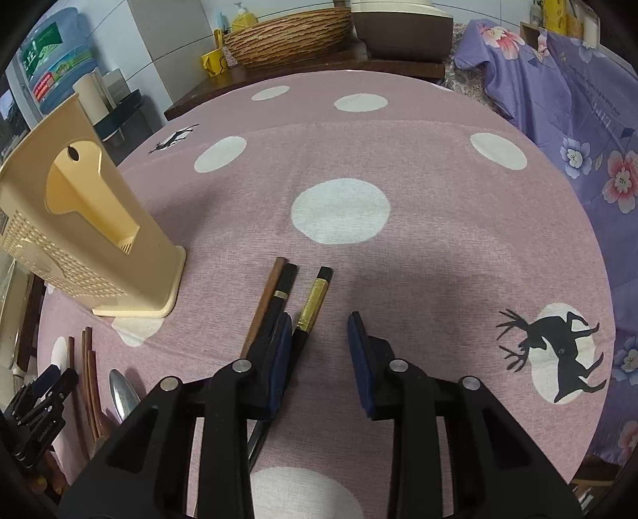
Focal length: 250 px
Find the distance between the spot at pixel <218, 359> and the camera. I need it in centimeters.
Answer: 13.1 cm
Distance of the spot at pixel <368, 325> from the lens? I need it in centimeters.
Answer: 12.8 cm
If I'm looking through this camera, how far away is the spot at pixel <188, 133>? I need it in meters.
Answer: 0.344 m
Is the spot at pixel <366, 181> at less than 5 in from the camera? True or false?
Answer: False
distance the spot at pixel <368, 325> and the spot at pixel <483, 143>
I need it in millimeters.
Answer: 227 mm
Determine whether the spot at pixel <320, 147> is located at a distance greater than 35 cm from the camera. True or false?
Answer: False
